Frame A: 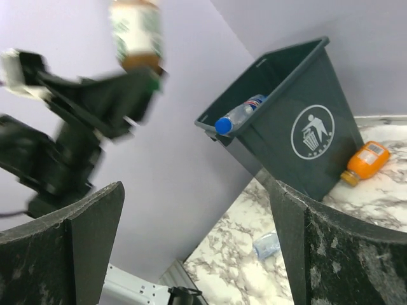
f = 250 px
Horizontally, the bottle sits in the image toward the right.
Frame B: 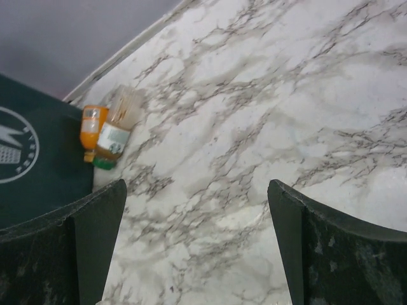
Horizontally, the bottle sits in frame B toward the left.
